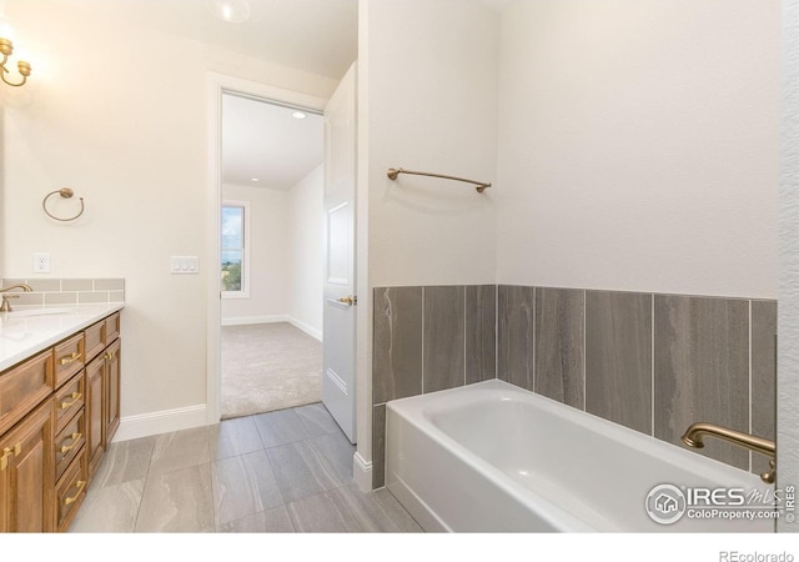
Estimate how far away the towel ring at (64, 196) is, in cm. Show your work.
Opposite edges: (41, 205), (85, 205)
Real size ≈ 25.4 cm
Size in pixels = 85 − 41 = 44 px
Focal length ≈ 330 px
Depth = focal length × real size / size in pixels = 330 × 25.4 / 44 = 190.5 cm
